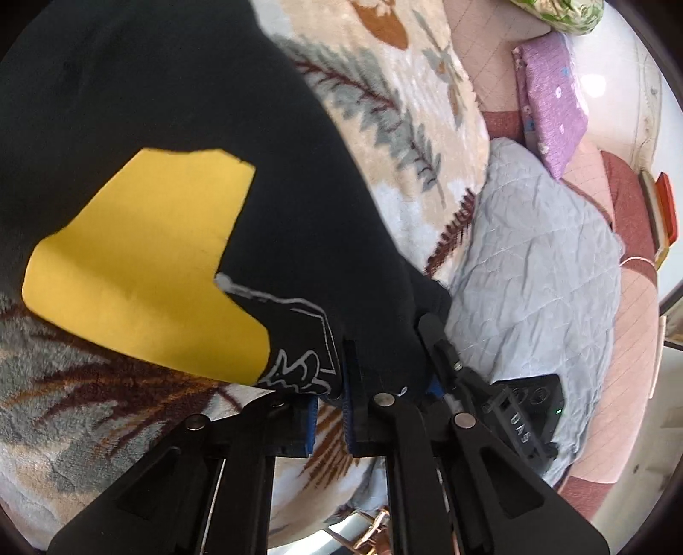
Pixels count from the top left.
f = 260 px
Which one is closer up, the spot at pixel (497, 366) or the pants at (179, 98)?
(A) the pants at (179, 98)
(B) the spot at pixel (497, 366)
A
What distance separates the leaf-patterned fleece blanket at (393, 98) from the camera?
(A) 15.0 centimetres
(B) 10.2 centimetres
A
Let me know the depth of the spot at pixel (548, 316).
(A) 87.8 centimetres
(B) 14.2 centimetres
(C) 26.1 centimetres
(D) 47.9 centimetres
C
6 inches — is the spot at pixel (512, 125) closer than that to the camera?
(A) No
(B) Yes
A
